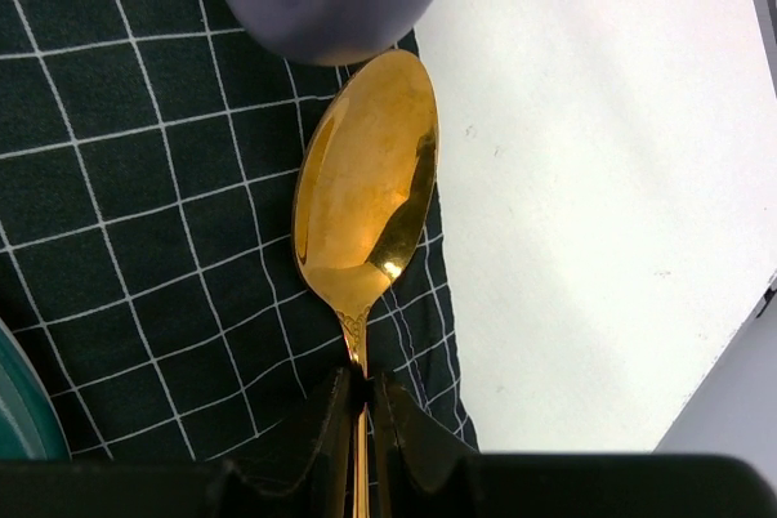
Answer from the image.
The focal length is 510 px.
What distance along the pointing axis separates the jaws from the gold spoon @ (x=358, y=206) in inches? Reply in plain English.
The approach depth from the fingertips to the gold spoon @ (x=358, y=206) is about 0.8 in.
